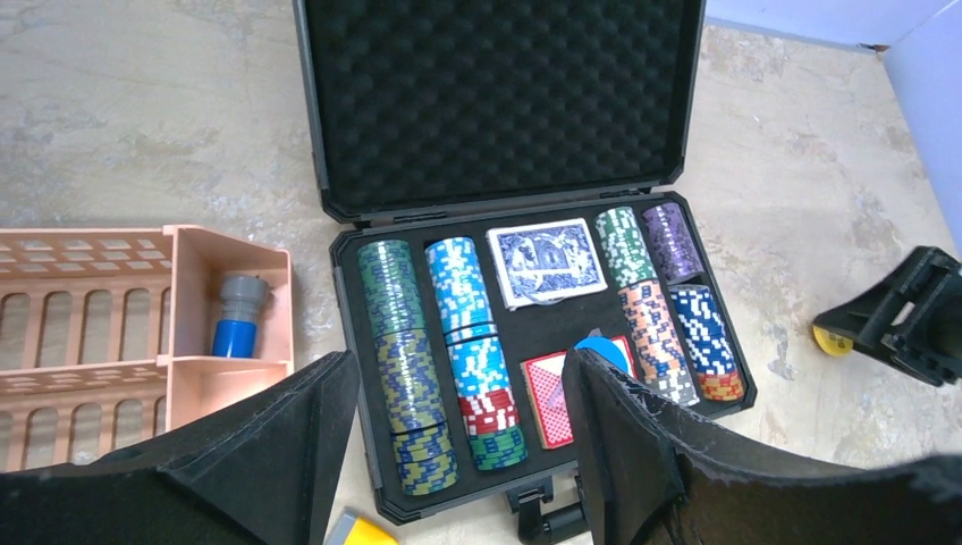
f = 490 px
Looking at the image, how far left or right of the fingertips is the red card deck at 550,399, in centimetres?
right 5.4 cm
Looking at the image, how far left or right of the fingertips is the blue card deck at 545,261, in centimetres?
right 5.4 cm
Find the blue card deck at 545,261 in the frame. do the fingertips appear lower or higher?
lower
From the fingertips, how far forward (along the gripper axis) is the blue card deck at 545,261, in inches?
~7.6 in
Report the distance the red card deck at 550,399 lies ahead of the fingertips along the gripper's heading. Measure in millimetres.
~95 mm
